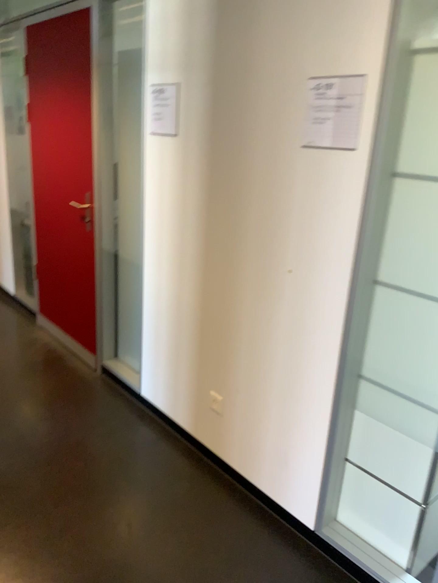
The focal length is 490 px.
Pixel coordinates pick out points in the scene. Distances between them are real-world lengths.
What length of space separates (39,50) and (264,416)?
8.89 ft

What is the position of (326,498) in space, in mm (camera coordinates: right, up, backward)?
(411, -814, -1859)

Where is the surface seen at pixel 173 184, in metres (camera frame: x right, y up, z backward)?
(-0.21, 0.47, -2.28)

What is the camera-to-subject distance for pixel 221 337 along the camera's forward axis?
2164mm

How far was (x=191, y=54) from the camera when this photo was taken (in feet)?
6.70

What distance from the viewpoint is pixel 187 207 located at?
221 cm

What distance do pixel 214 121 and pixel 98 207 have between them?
111 cm

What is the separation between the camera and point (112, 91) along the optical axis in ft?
8.73

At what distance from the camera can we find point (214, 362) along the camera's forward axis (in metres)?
2.23

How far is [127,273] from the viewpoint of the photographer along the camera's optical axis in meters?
2.89

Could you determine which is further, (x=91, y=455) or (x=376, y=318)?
(x=91, y=455)

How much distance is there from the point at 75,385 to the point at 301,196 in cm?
189

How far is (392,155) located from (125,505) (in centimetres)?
168

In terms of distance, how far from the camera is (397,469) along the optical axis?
5.51ft

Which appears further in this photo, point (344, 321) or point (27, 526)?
point (27, 526)

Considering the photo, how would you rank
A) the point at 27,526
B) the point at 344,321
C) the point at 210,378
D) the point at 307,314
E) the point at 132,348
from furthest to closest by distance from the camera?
the point at 132,348 > the point at 210,378 > the point at 27,526 > the point at 307,314 > the point at 344,321

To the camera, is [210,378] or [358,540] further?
[210,378]

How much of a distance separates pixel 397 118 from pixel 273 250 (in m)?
0.63

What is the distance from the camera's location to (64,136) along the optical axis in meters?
3.11

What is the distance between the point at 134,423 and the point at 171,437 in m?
0.23

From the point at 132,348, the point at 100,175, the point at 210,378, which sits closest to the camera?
the point at 210,378

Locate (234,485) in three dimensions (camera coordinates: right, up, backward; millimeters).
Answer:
(75, -895, -2182)

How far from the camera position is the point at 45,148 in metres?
3.35
